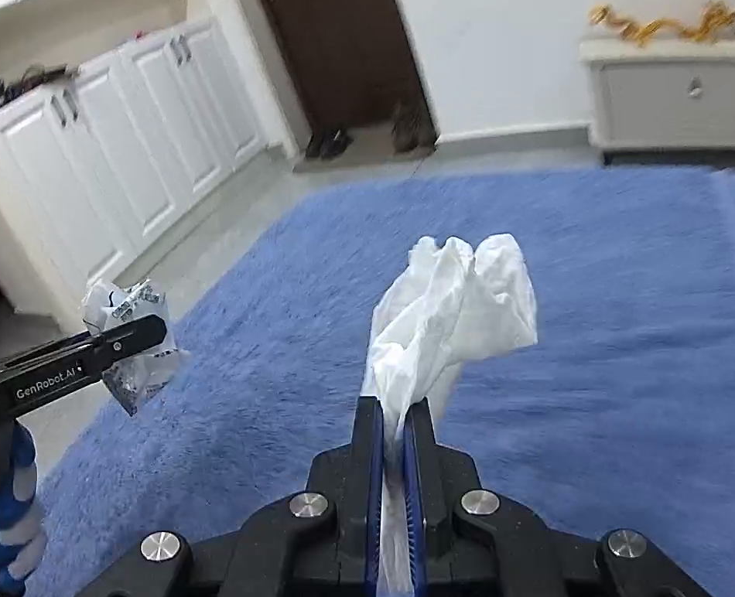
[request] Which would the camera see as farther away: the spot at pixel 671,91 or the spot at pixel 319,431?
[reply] The spot at pixel 671,91 is the farther one.
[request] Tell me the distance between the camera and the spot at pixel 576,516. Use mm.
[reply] 198 millimetres or so.
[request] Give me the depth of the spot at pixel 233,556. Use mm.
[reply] The spot at pixel 233,556 sits about 66 millimetres away.
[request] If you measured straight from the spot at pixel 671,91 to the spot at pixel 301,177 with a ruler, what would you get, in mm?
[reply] It's about 1613 millimetres.
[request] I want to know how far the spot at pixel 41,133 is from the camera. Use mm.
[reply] Estimated at 1376 millimetres.
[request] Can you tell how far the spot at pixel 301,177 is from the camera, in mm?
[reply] 2163 millimetres.
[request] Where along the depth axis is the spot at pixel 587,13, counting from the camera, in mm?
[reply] Approximately 1195 millimetres.
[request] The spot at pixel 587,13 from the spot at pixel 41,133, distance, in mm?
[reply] Best guess: 1930 millimetres.
